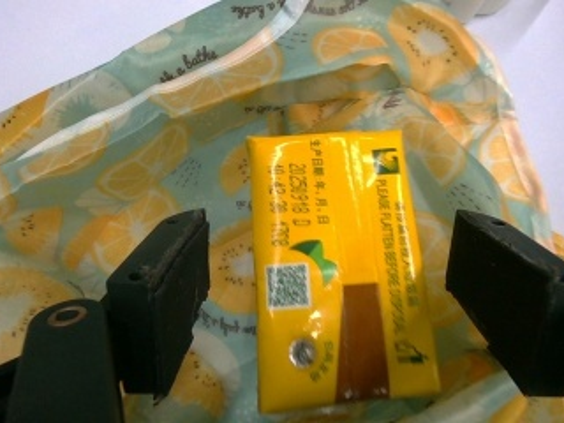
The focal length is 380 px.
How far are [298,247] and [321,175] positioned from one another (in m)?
0.019

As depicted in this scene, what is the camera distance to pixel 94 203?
0.581 feet

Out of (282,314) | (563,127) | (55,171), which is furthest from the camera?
(563,127)

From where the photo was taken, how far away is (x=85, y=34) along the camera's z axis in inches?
8.90

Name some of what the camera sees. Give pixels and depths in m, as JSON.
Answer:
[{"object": "glossy yellow foil-like packet", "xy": [337, 272], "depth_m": 0.087}, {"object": "thin printed cloth bag", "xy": [55, 230], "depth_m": 0.178}]

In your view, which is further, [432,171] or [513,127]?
[513,127]

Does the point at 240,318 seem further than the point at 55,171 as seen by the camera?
Yes

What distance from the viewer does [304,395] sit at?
0.268ft

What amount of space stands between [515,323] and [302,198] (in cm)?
5.2

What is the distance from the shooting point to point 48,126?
0.481ft

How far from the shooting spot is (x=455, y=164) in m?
0.138

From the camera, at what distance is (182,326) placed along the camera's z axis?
8.2cm

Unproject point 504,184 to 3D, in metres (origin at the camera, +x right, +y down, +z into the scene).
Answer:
(0.106, -0.013, 0.178)

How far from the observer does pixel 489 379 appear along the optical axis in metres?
0.113

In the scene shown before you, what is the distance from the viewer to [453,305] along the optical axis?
133 mm

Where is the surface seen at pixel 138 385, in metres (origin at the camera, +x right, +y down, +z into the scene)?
(-0.026, 0.032, 0.071)

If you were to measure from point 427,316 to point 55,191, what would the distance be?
0.466ft
